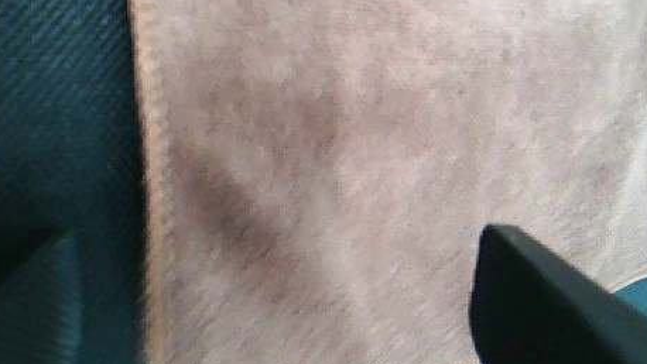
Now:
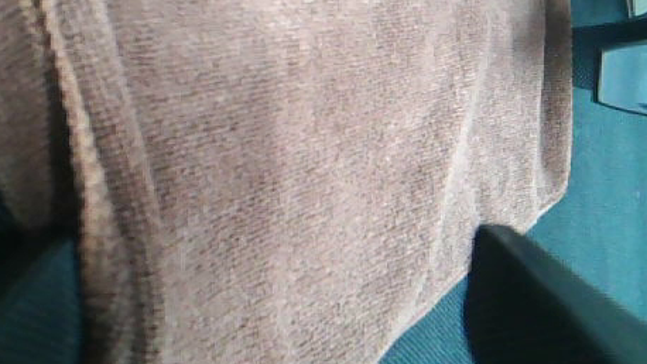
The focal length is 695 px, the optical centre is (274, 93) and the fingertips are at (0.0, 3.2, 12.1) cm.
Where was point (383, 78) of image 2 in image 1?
[576, 81]
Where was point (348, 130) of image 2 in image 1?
[544, 119]
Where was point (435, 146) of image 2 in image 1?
[619, 149]
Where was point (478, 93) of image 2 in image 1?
out of view
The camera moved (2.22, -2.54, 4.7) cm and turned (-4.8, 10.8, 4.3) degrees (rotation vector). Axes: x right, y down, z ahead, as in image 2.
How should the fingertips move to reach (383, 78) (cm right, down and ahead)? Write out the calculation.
Match in image 1: (576, 81)
Lens distortion: small
Without the rotation = (576, 81) rotated by (4.8, -10.8, -4.3) degrees = (428, 8)
Parallax in y = 8 − 78 = -70 px
Pixels from centre = 8 − 93 = -85 px
Depth = (focal length × move down − pixels from centre × move ahead) ÷ parallax = (695 × (-2.54) − (-85) × 4.7) ÷ (-70) = (-1765.3 − (-399.5)) ÷ (-70) = -1365.8 ÷ (-70) = 19.5 cm
Right of the camera = (x − centre x) × depth ÷ focal length = (383 − 274) × 19.5 ÷ 695 = 3.1 cm
Down from the camera = (y − centre y) × depth ÷ focal length = (78 − 93) × 19.5 ÷ 695 = -0.4 cm
From the fingertips = (right, down, depth) − fingertips = (3.1, -0.4, 19.5) − (0.0, 3.2, 12.1) = (3.1, -3.6, 7.4) cm
Would the fingertips close on that exact spot? no
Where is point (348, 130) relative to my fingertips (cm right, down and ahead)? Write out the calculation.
Match in image 1: (544, 119)
Lens distortion: small
Without the rotation = (544, 119) rotated by (4.8, -10.8, -4.3) degrees = (401, 46)
Parallax in y = 46 − 130 = -84 px
Pixels from centre = 46 − 93 = -47 px
Depth = (focal length × move down − pixels from centre × move ahead) ÷ parallax = (695 × (-2.54) − (-47) × 4.7) ÷ (-84) = (-1765.3 − (-220.9)) ÷ (-84) = -1544.4 ÷ (-84) = 18.4 cm
Right of the camera = (x − centre x) × depth ÷ focal length = (348 − 274) × 18.4 ÷ 695 = 2.0 cm
Down from the camera = (y − centre y) × depth ÷ focal length = (130 − 93) × 18.4 ÷ 695 = 1.0 cm
From the fingertips = (right, down, depth) − fingertips = (2.0, 1.0, 18.4) − (0.0, 3.2, 12.1) = (2.0, -2.2, 6.3) cm
Would the fingertips close on that exact spot? no
